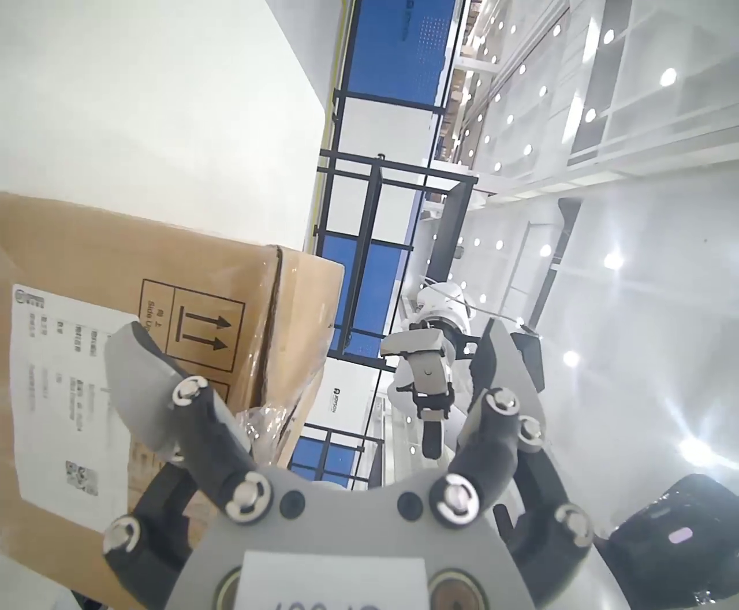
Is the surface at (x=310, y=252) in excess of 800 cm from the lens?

No.

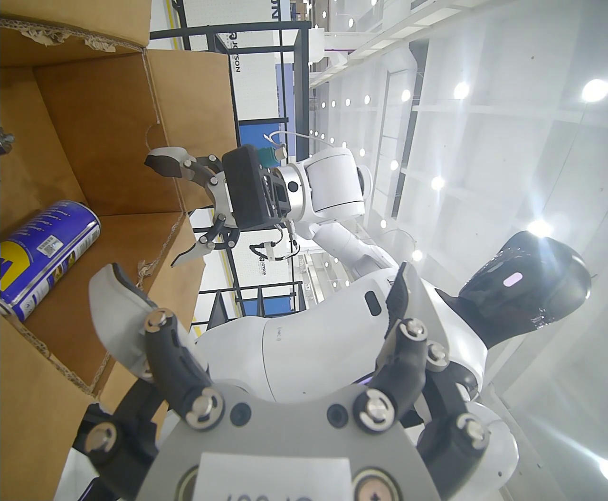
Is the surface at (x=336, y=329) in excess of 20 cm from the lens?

Yes.

